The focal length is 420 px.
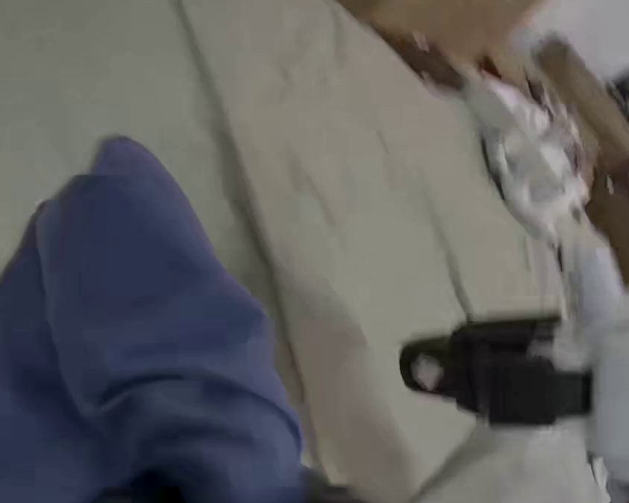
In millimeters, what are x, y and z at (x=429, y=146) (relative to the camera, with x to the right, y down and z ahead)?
(141, -127, 500)

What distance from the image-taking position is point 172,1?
38.0 centimetres

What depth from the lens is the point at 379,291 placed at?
32.6cm

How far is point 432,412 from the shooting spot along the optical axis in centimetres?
30.1

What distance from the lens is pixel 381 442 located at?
0.859ft

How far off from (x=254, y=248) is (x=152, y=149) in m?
0.10

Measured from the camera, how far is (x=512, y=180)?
1.986 feet

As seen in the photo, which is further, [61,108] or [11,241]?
[61,108]

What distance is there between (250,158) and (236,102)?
6.3cm

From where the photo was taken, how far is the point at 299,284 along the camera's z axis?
28.5 centimetres

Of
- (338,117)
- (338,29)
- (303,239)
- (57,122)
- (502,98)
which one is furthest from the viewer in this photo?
(502,98)

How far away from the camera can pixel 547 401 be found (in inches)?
5.97

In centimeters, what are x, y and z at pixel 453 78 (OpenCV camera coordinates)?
(25.7, -30.9, 71.1)

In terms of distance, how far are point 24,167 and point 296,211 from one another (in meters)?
0.19

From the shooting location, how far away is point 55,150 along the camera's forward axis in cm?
23.0

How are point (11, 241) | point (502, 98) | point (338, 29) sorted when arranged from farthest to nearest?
point (502, 98) → point (338, 29) → point (11, 241)

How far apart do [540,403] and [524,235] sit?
0.45 meters

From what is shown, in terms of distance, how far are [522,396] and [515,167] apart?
1.763ft

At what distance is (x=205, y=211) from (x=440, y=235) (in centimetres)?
24.2

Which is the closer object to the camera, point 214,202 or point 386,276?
point 214,202

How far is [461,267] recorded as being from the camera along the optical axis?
0.41 m

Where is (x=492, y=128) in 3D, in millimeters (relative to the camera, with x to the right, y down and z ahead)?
(297, -203, 656)

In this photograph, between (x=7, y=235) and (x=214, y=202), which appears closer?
(x=7, y=235)
